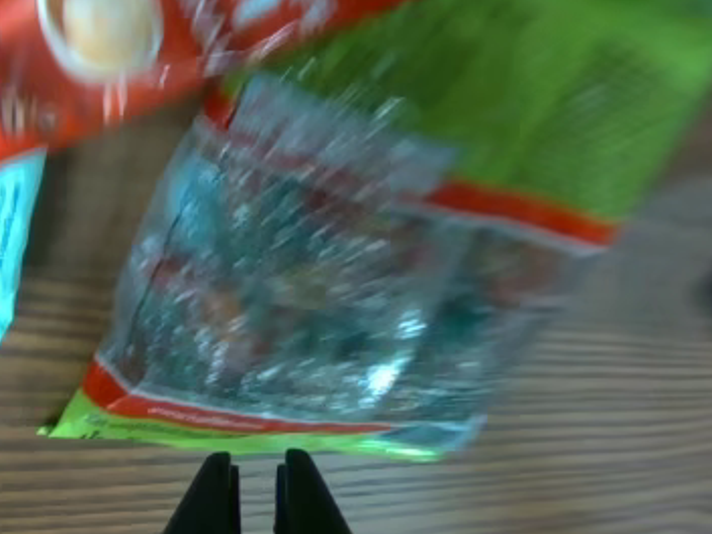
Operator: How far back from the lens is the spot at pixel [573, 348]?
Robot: 25.6 centimeters
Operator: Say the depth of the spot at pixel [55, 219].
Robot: 13.5 centimeters
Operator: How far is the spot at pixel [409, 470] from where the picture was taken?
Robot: 25.2 centimeters
